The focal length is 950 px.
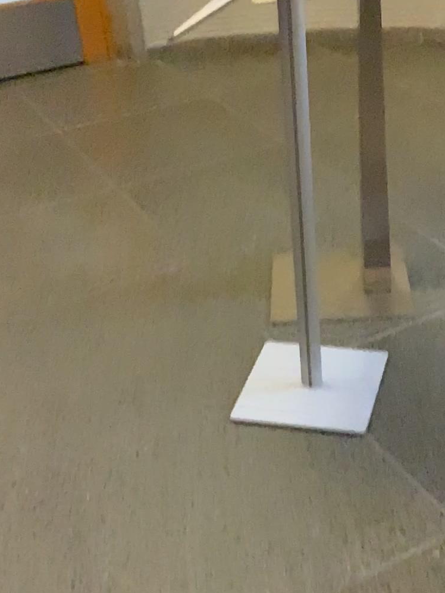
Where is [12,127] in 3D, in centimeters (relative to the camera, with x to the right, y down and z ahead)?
(-89, -72, 416)

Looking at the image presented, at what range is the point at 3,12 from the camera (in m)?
4.50

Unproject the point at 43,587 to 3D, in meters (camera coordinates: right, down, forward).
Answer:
(-0.35, 0.57, 1.87)

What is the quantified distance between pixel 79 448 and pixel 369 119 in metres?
1.08

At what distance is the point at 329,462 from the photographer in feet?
6.86

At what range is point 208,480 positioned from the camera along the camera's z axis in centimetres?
209

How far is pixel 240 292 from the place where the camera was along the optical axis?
2.76 metres

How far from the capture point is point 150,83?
4522 millimetres

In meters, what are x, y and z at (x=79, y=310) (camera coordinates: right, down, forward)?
(-0.41, 0.04, 2.77)

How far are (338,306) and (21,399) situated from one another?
87 cm

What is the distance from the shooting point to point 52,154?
3.85m

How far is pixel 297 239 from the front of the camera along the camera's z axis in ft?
6.72

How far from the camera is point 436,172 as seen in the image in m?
3.35

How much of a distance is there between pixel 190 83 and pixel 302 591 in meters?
3.10

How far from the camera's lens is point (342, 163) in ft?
10.9
